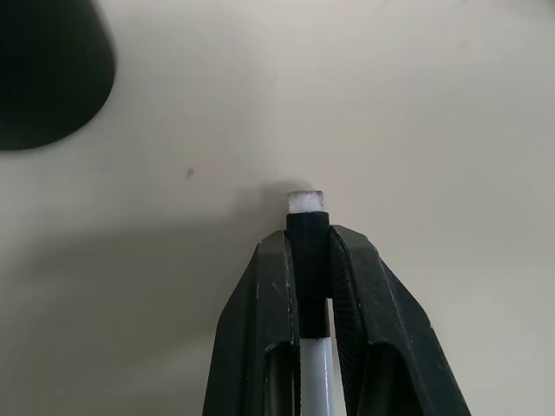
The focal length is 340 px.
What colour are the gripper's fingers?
The gripper's fingers are black.

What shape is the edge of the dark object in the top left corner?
Its visible edge is rounded.

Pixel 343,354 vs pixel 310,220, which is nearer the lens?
pixel 343,354

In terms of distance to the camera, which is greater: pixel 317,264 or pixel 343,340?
pixel 317,264

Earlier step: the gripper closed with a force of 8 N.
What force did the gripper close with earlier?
The gripper closed with a force of 8 N.

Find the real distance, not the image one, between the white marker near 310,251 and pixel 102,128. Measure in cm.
around 8 centimetres

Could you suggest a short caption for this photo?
Gripper holding a slim object

